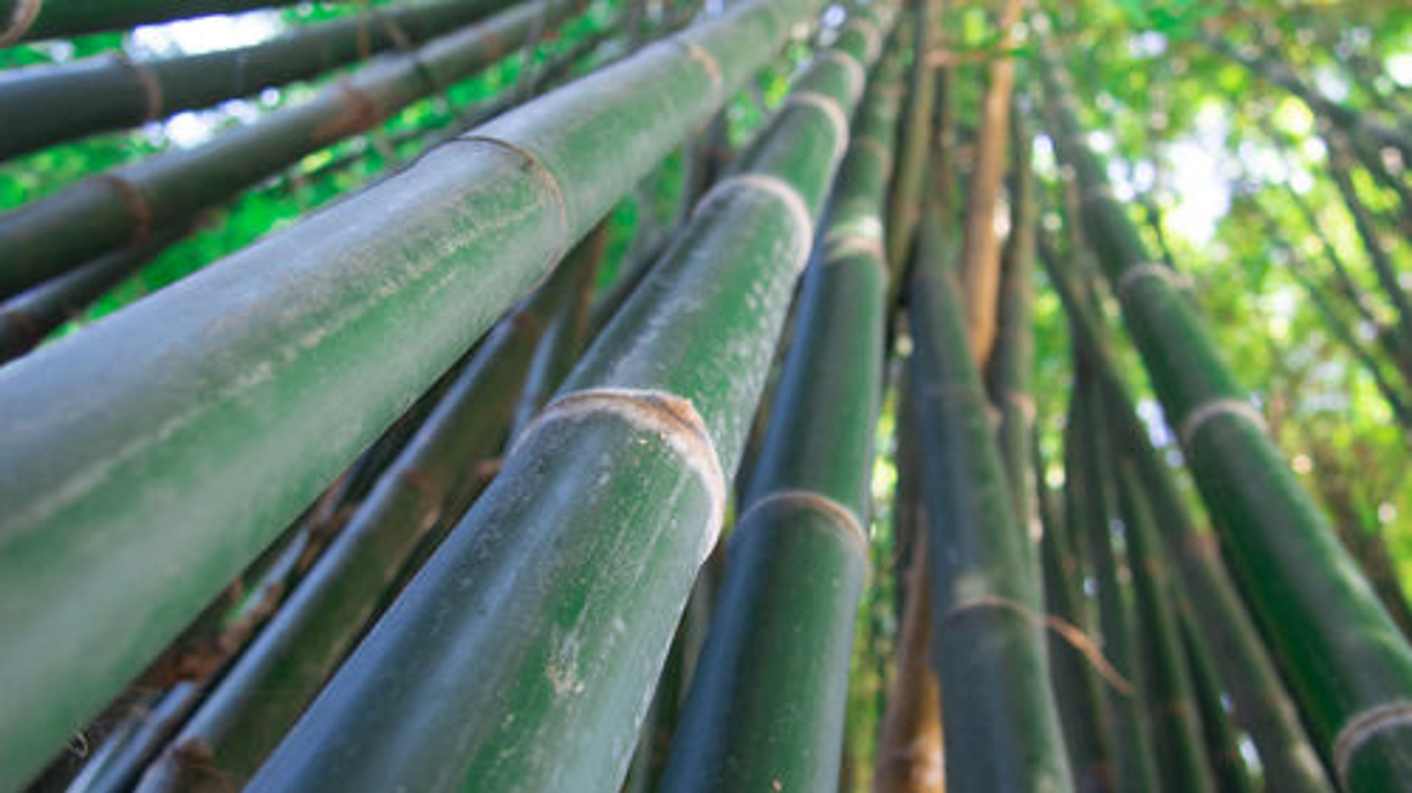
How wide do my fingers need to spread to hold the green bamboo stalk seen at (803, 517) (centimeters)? 8.3 cm.
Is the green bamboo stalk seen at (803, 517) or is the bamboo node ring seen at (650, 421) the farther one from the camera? The green bamboo stalk.
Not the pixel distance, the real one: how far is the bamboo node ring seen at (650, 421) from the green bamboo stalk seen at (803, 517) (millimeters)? 238 mm.
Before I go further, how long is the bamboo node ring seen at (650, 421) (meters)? 0.096 m.
